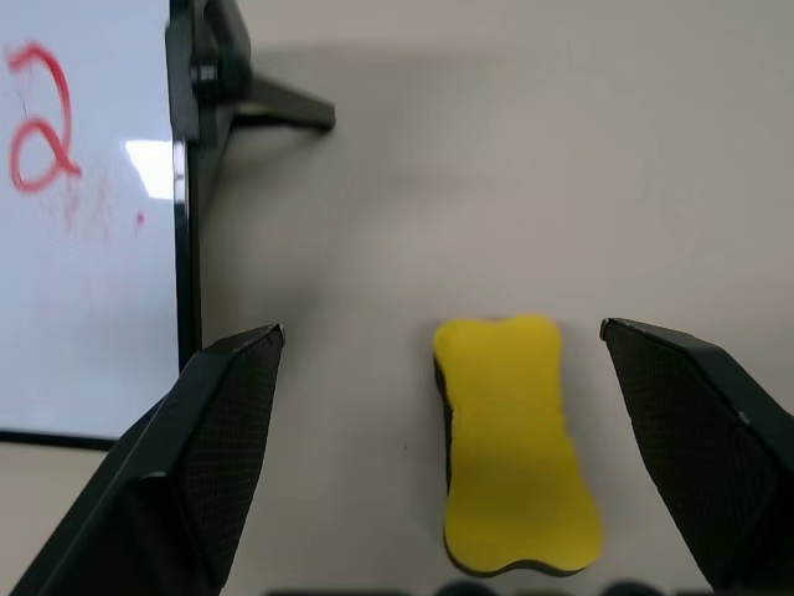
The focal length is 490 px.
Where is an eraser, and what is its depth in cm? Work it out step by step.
Pixel: (516, 442)
Endpoints: (511, 317), (524, 568)
Span in the image = sqrt((524 - 511)**2 + (568 - 317)**2) = 251 px
Physical span ~ 7.3 cm
Depth = focal length * physical span / span in the image = 490 * 7.3 / 251 = 14.3 cm
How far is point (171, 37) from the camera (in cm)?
13.2
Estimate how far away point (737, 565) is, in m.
0.07
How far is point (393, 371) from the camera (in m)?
0.17
